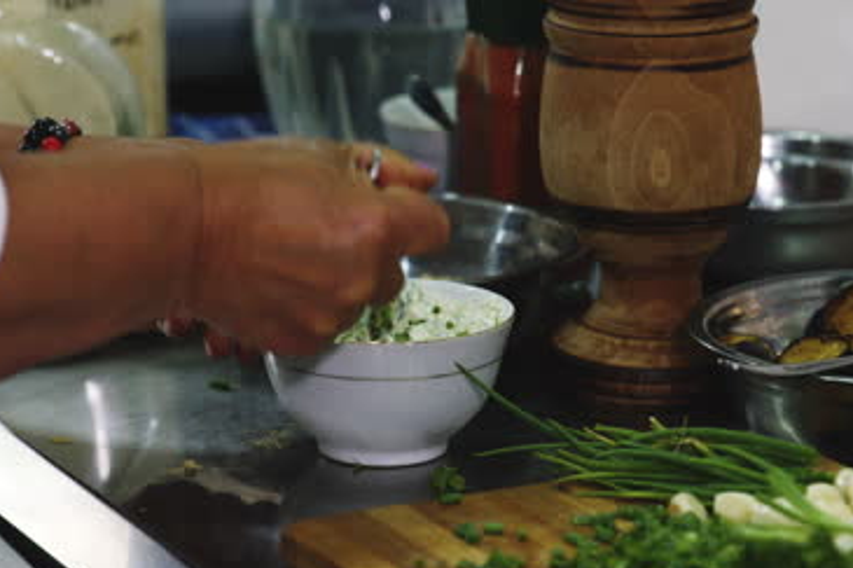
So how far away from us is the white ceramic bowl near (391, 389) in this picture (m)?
approx. 1.254 m
